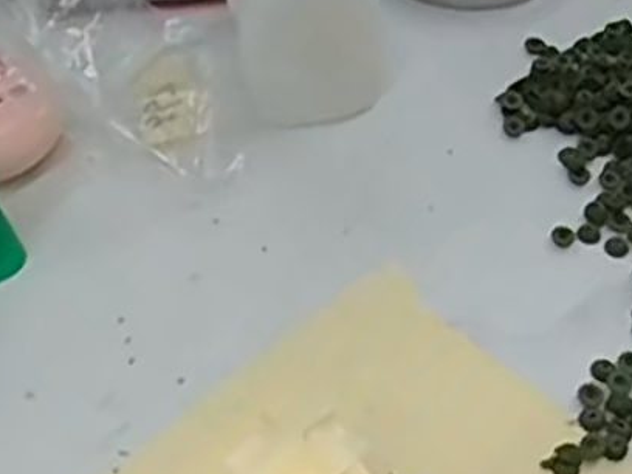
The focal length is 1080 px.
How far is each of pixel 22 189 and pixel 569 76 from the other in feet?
0.588

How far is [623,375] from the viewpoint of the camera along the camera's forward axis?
11.46 inches

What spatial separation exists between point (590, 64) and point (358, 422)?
0.521ft

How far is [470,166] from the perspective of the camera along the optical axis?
341mm

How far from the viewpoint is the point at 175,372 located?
0.296 m

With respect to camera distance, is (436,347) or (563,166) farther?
(563,166)

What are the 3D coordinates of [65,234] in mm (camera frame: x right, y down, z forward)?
(-71, -1, 321)

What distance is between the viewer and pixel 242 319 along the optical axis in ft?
1.007

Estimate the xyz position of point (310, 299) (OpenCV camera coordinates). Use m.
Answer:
(-0.001, 0.018, 0.311)

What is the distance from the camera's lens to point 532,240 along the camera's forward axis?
323 millimetres

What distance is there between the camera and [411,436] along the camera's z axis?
11.12 inches

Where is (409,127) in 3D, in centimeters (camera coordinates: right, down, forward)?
(3.0, -3.5, 34.9)

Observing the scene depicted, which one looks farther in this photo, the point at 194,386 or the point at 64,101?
the point at 64,101

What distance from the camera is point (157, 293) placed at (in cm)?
31.2

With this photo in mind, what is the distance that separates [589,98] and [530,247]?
2.44 inches

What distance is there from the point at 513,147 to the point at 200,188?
10.0cm

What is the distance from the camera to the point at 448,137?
34.8cm

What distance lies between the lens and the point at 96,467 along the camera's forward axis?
0.916ft

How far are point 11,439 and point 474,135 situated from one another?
167mm

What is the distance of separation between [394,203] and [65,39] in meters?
0.110
